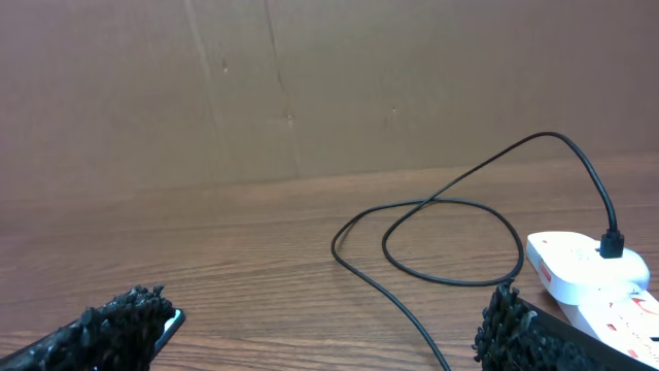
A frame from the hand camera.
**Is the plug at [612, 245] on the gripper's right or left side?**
Right

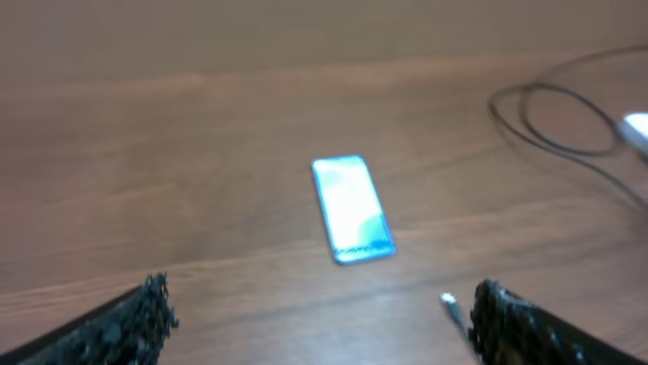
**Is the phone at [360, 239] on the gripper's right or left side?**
Right

